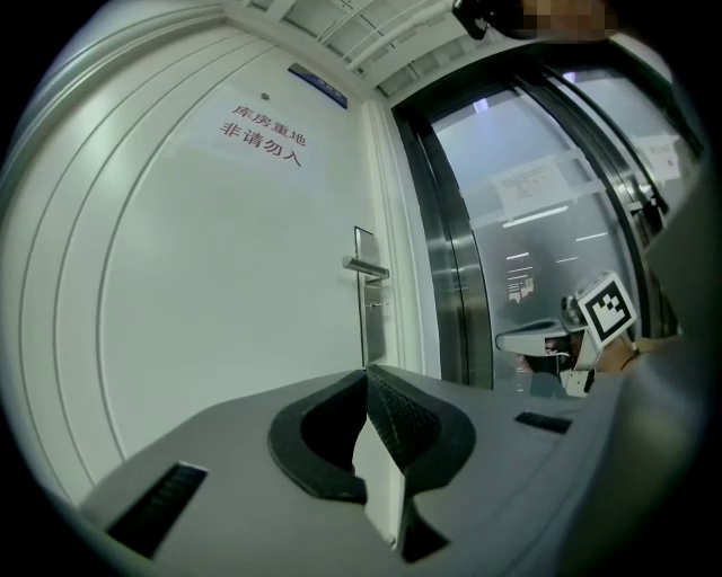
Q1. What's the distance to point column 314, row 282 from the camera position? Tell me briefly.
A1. Approximately 0.307 meters.

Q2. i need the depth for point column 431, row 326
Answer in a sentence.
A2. The camera is 0.579 meters from point column 431, row 326.

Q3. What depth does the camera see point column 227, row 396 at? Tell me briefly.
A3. 0.167 meters or so.

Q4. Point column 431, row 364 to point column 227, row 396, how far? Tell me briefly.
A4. Just about 0.567 meters.

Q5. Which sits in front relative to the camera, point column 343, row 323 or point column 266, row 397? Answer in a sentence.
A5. That would be point column 266, row 397.

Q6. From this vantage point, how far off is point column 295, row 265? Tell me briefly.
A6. About 0.285 meters.

